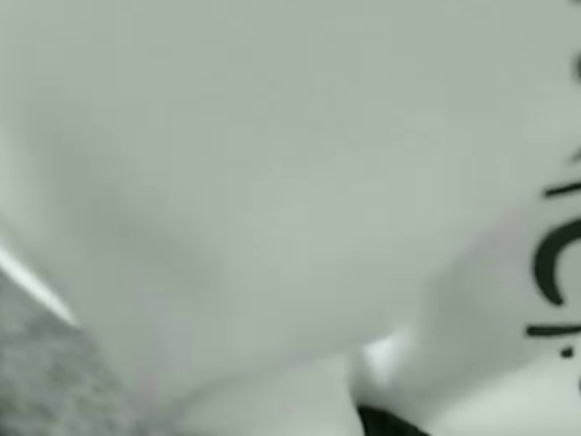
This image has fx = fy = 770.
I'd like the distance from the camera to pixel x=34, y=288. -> roughly 91 millimetres
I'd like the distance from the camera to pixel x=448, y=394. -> roughly 106 millimetres
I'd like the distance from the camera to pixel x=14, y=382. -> roughly 99 millimetres
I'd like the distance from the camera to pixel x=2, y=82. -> roughly 77 millimetres
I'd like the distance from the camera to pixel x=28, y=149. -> roughly 82 millimetres
